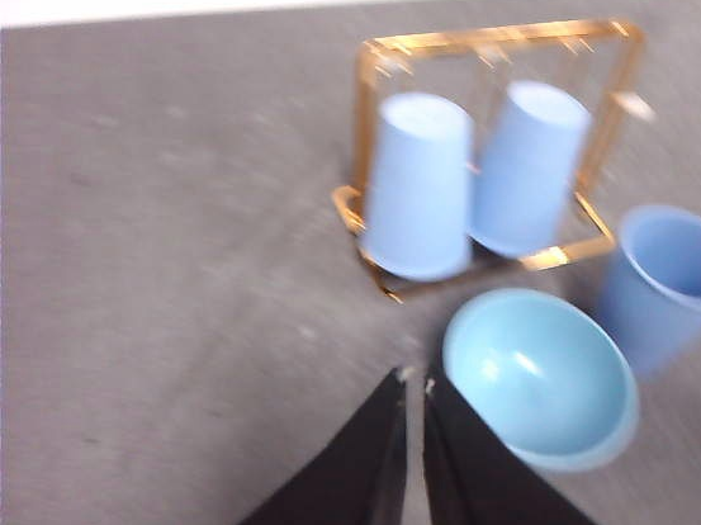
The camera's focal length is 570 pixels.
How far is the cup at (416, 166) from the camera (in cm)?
40.3
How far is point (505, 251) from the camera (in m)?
0.448
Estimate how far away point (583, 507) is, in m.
0.368
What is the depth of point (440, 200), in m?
0.392
